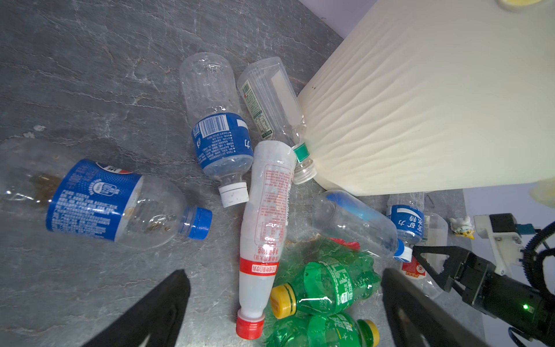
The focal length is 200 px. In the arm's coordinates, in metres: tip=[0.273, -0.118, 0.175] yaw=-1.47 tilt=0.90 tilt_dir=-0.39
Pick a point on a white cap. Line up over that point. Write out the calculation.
White cap: at (234, 193)
Where the gripper would land: (206, 255)
Error right in the picture ~ 0.012 m
Error up in the picture ~ 0.061 m
Picture right, in the arm's axes = (cos(yaw), sin(yaw)) = (cos(-1.47), sin(-1.47)) = (0.101, -0.995)
Picture up, in the arm's axes = (-sin(yaw), cos(yaw)) = (0.995, 0.101)
Move = error right * picture right + error up * picture up = 0.012 * (0.101, -0.995) + 0.061 * (0.995, 0.101) = (0.062, -0.006) m
Target = tip + move = (0.273, -0.118) + (0.062, -0.006) = (0.335, -0.124) m
Distance to move = sqrt(0.062**2 + (-0.006)**2) = 0.062 m
Lined up before moving (within 0.02 m)? 0.062 >= 0.02, so no
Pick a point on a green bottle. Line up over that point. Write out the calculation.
Green bottle: at (336, 330)
Where the gripper would land: (206, 255)
Error right in the picture ~ 0.144 m
Error up in the picture ~ -0.082 m
Picture right, in the arm's axes = (cos(yaw), sin(yaw)) = (cos(-1.47), sin(-1.47)) = (0.101, -0.995)
Picture up, in the arm's axes = (-sin(yaw), cos(yaw)) = (0.995, 0.101)
Move = error right * picture right + error up * picture up = 0.144 * (0.101, -0.995) + (-0.082) * (0.995, 0.101) = (-0.067, -0.152) m
Target = tip + move = (0.273, -0.118) + (-0.067, -0.152) = (0.206, -0.270) m
Distance to move = sqrt((-0.067)**2 + (-0.152)**2) = 0.166 m
Lined up before moving (within 0.02 m)? 0.166 >= 0.02, so no
